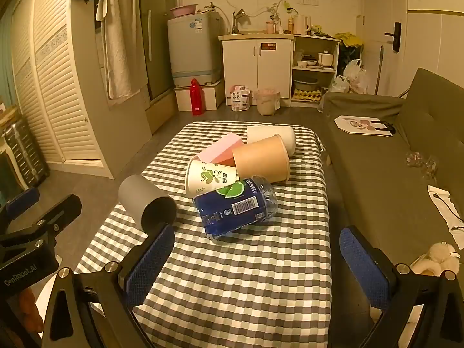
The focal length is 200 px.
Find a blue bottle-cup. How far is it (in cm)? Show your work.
Location: (237, 206)
Edge pixels: (201, 219), (274, 193)
Span in pixels = √((274 − 201)² + (219 − 193)²) = 77 px
True span ≈ 10.5 cm
Distance from the camera = focal length × true span ÷ span in pixels = 200 × 10.5 ÷ 77 = 27.3 cm
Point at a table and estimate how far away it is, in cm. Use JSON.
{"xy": [245, 290], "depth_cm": 21.5}
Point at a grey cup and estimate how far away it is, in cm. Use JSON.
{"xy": [147, 203], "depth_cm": 24.4}
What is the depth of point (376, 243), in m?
0.475
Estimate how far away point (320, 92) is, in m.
2.029
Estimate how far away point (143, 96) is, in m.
1.420
